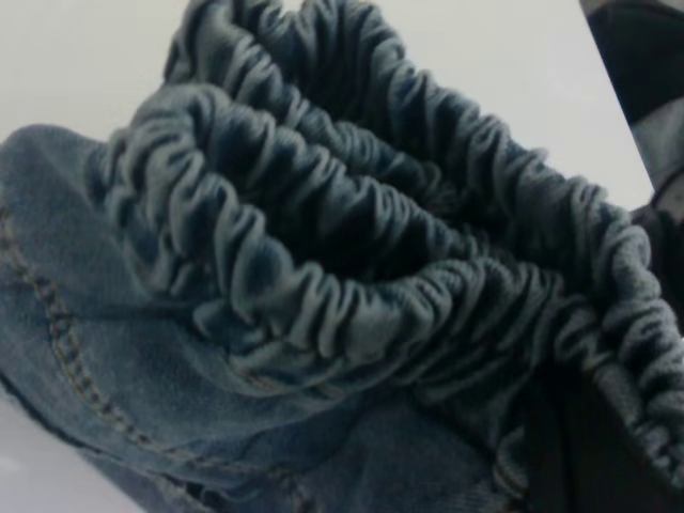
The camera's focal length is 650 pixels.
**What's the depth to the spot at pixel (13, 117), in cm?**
32.6

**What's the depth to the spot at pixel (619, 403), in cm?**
10.7

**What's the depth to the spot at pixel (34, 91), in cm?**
33.4

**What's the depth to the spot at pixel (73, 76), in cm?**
34.7

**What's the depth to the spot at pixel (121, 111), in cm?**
35.5

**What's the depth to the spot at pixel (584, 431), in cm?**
10.0

